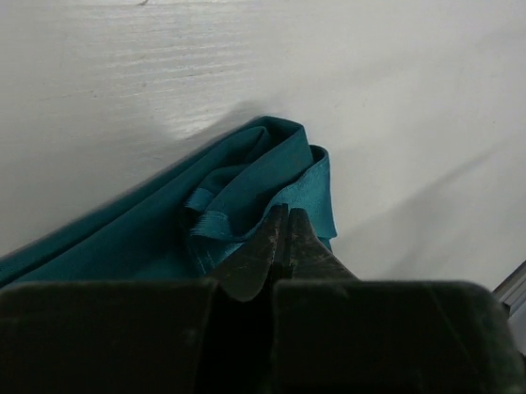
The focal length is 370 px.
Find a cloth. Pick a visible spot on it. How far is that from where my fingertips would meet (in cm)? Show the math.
Where the fingertips would meet: pixel (289, 213), depth ≈ 14.9 cm
Cloth: pixel (172, 229), depth ≈ 14.6 cm
Ahead = object depth - fingertip depth = 14.6 - 14.9 = -0.3 cm
Right of the fingertips ≈ -4.6 cm
Down from the fingertips ≈ 0.6 cm
Straight-line distance = √(ahead² + right² + down²) = √((-0.3)² + (-4.6)² + 0.6²) = 4.6 cm
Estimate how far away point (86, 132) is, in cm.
11.9
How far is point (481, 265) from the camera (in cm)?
40.5
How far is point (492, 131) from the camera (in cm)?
31.2
